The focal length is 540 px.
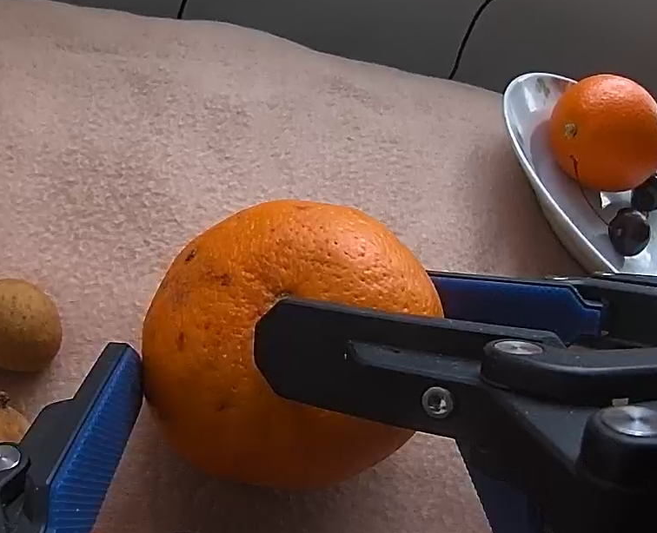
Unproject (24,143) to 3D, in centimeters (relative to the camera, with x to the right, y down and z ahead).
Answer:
(-10.9, -4.2, 16.6)

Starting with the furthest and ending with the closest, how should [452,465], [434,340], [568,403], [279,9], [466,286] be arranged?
[279,9] → [452,465] → [466,286] → [434,340] → [568,403]

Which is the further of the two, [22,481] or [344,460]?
[344,460]

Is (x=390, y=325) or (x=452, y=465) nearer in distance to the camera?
(x=390, y=325)

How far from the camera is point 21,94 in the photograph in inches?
6.97

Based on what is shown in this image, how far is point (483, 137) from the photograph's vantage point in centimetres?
27.4

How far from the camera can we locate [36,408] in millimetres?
125

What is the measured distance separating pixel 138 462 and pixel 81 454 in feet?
0.174

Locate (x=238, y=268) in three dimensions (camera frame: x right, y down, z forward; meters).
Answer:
(-0.019, 0.001, 0.111)

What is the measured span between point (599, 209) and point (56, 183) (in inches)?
10.53

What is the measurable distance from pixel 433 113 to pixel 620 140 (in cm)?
10.0

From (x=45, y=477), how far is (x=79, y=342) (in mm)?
75

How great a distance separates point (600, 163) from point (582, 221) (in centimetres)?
3.2

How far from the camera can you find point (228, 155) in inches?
7.80

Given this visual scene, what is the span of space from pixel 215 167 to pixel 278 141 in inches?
1.30

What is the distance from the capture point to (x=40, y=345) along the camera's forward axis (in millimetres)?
124

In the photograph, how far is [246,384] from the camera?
103 mm

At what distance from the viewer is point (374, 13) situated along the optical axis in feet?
1.295

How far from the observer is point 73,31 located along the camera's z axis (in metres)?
0.208

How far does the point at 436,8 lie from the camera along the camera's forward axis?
15.76 inches

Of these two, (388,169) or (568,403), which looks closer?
(568,403)

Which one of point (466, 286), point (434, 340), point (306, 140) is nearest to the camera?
point (434, 340)

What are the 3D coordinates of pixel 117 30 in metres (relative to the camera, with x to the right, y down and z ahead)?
(-0.099, -0.110, 0.219)
